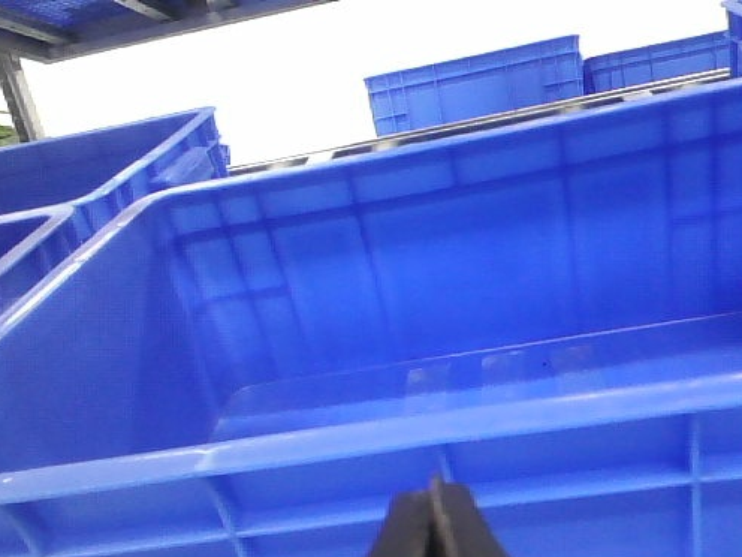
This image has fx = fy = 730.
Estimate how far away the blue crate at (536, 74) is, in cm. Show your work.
Actual size ≈ 41.9 cm
Edges: (372, 107), (581, 64)
Apparent size = √((581 - 372)² + (107 - 64)²) = 213 px
Distance from the camera = focal length × actual size / apparent size = 730 × 41.9 / 213 = 143.6 cm
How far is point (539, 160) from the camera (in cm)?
47.5
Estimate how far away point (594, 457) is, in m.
0.209
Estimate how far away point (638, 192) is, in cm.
48.3
